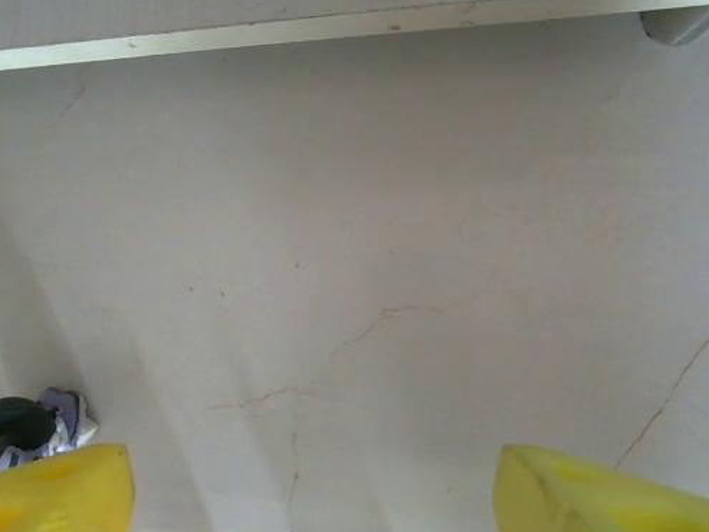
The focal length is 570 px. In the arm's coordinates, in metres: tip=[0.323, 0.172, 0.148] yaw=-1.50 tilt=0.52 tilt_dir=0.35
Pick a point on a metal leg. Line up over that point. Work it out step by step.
Metal leg: pixel (686, 23)
Going straight down, the gripper lands at: (363, 365)
Gap right in the picture ~ 0.113 m
Gap up in the picture ~ 0.124 m
Picture right, in the arm's axes = (cos(yaw), sin(yaw)) = (cos(-1.50), sin(-1.50)) = (0.071, -0.997)
Picture up, in the arm's axes = (-sin(yaw), cos(yaw)) = (0.997, 0.071)
Move = gap right * picture right + gap up * picture up = 0.113 * (0.071, -0.997) + 0.124 * (0.997, 0.071) = (0.132, -0.104) m
Target = tip + move = (0.323, 0.172) + (0.132, -0.104) = (0.455, 0.068) m
Length of the move = sqrt(0.132**2 + (-0.104)**2) = 0.168 m
Lined up to begin with (within 0.02 m)? 0.168 >= 0.02, so no
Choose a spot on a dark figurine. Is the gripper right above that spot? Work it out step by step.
Dark figurine: pixel (15, 430)
Going straight down, the gripper lands at: (363, 365)
Gap right in the picture ~ -0.126 m
Gap up in the picture ~ -0.023 m
Picture right, in the arm's axes = (cos(yaw), sin(yaw)) = (cos(-1.50), sin(-1.50)) = (0.071, -0.997)
Picture up, in the arm's axes = (-sin(yaw), cos(yaw)) = (0.997, 0.071)
Move = gap right * picture right + gap up * picture up = -0.126 * (0.071, -0.997) + (-0.023) * (0.997, 0.071) = (-0.032, 0.124) m
Target = tip + move = (0.323, 0.172) + (-0.032, 0.124) = (0.291, 0.296) m
Length of the move = sqrt((-0.032)**2 + 0.124**2) = 0.128 m
Lined up (within 0.02 m)? 0.128 >= 0.02, so no
